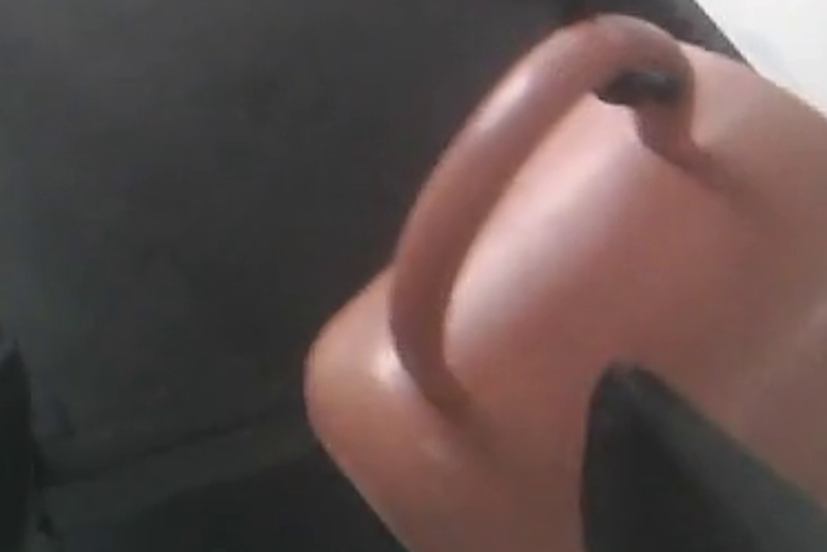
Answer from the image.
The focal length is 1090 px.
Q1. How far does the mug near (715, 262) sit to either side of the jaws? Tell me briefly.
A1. Should be 6.0 cm to the right.

